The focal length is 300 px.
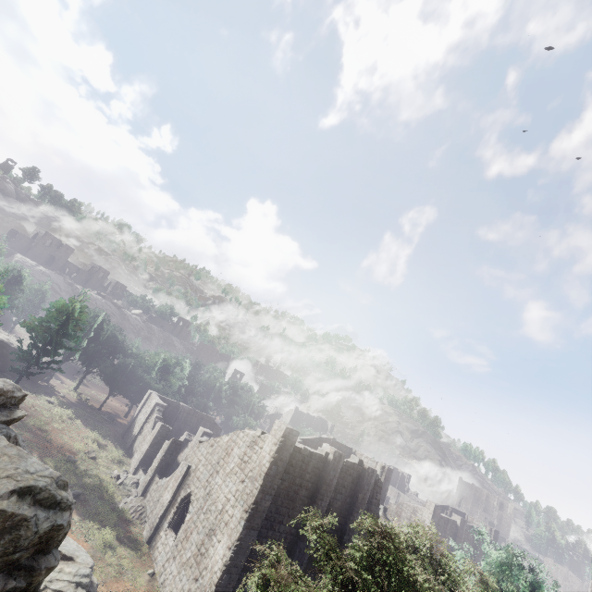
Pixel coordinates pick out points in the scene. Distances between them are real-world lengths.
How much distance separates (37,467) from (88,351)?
46.2 metres

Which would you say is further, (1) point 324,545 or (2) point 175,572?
(2) point 175,572

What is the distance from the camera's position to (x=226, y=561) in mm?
16719

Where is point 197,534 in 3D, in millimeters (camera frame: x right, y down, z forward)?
(-6651, 16081, 19984)

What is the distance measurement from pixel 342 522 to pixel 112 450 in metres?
26.5

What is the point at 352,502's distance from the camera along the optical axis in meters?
22.8

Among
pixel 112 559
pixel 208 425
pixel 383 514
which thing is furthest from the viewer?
pixel 208 425

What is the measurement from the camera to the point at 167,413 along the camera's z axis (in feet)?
140

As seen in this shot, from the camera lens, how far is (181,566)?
19.4m

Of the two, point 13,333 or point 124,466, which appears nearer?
point 124,466

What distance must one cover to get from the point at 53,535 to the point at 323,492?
59.2 feet

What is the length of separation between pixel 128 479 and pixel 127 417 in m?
23.7

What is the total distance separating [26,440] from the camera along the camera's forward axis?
25.1 meters

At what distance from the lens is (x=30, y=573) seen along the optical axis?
618 centimetres

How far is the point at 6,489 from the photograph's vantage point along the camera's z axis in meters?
5.90

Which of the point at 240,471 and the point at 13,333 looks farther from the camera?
the point at 13,333

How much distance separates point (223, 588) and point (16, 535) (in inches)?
630

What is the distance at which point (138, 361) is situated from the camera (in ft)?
164

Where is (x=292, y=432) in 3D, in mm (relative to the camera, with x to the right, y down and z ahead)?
(-211, 8887, 19281)

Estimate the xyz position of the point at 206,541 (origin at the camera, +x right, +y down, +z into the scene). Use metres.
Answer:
(-5.73, 15.78, 19.02)

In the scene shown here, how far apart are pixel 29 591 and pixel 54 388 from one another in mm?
43332

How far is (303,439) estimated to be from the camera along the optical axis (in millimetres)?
31938

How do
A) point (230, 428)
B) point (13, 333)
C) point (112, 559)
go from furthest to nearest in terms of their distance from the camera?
1. point (230, 428)
2. point (13, 333)
3. point (112, 559)
